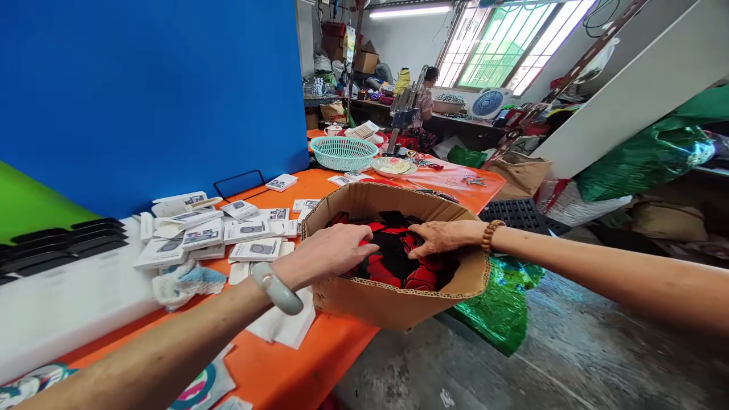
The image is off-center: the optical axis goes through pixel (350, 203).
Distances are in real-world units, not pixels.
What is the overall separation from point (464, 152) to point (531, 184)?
609 mm

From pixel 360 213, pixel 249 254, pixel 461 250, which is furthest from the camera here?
pixel 360 213

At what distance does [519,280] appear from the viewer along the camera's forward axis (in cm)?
80.7

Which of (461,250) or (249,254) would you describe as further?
(249,254)

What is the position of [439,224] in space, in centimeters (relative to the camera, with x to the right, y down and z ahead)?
(13.7, 4.2, 27.7)

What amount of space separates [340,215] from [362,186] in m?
0.099

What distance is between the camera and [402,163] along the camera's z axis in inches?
32.37

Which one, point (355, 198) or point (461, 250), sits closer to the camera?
point (461, 250)

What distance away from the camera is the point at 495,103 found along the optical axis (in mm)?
1952

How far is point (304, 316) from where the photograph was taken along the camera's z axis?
1.049 ft

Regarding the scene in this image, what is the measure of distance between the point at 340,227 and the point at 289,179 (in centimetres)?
55.0

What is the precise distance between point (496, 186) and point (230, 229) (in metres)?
1.056

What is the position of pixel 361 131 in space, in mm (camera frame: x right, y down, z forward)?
(57, -502, 946)

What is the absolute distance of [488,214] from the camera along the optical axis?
106.6cm

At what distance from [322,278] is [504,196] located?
1.852 m

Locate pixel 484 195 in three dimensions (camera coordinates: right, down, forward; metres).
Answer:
(0.564, -0.047, 0.756)

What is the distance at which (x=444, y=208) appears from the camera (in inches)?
14.00

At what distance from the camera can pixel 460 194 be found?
735 mm

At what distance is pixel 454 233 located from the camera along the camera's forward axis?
0.775ft

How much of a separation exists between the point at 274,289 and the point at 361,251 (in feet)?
0.338

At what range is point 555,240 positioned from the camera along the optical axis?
7.25 inches

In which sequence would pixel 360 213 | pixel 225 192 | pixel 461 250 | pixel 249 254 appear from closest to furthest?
pixel 461 250, pixel 249 254, pixel 360 213, pixel 225 192

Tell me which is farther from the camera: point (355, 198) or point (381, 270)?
point (355, 198)
